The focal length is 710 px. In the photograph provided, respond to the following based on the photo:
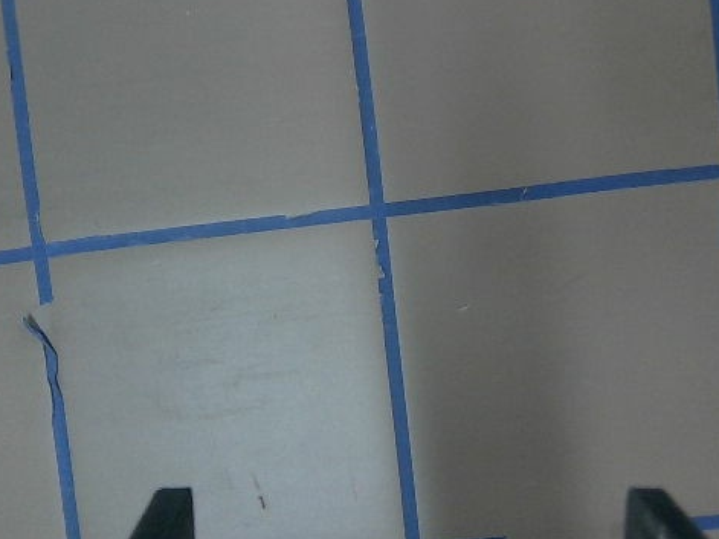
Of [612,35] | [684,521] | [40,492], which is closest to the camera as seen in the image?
[684,521]

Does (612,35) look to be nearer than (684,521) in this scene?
No

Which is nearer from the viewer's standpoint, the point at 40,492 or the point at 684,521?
the point at 684,521

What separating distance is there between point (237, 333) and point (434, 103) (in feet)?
0.686

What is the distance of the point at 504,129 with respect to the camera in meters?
0.480

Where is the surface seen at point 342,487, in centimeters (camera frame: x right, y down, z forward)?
(-1.2, 15.2, 49.8)

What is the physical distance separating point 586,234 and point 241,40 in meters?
0.270

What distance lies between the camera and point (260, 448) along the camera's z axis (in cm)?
49.9

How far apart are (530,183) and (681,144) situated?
0.340ft

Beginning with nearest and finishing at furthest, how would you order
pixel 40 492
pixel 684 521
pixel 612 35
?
1. pixel 684 521
2. pixel 612 35
3. pixel 40 492

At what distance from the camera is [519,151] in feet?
1.576

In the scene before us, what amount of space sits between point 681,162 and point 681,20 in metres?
0.095

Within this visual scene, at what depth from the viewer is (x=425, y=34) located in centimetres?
47.8

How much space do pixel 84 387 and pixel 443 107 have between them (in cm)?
31.8

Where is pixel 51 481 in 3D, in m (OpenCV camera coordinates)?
(-0.220, 0.151, 0.505)

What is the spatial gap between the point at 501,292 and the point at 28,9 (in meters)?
0.382

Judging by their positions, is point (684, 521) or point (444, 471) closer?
point (684, 521)

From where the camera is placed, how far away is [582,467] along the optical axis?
0.492 meters

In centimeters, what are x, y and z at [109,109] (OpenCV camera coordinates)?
(-17.4, -11.2, 48.8)

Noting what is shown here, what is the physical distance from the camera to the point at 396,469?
0.496 metres

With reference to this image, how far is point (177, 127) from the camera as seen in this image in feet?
1.598

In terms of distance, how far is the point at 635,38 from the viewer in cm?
47.3

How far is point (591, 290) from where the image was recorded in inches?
19.07
